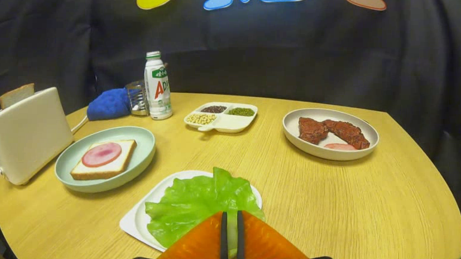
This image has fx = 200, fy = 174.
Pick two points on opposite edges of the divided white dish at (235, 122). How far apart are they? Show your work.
Actual span ≈ 17.4 cm
Opposite edges: (187, 115), (254, 119)
Span in the image = √((254 - 187)² + (119 - 115)²) = 67 px
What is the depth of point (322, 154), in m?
0.306
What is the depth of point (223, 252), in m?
0.087
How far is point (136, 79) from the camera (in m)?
0.846
